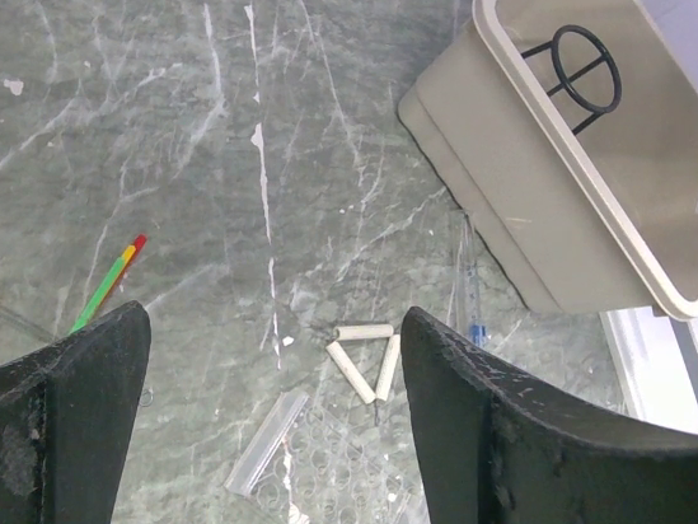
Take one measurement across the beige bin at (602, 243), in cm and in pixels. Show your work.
Real size: about 23.2 cm
Edge pixels: (474, 227), (691, 87)
Apparent size = sqrt((691 - 474)^2 + (227 - 87)^2) = 258 px
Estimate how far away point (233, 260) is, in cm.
40.6
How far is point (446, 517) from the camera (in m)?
0.10
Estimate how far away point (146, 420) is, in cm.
35.1
